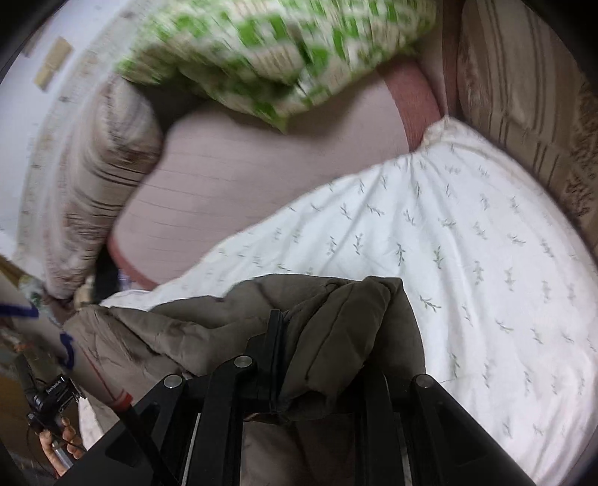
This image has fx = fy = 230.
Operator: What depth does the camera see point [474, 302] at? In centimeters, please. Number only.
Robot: 17
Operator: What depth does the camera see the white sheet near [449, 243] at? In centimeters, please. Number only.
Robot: 21
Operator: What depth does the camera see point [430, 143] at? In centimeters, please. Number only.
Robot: 29
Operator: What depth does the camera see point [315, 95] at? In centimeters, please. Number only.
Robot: 23
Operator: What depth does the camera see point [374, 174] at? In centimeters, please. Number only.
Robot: 32
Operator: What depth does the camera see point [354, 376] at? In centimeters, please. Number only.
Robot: 8
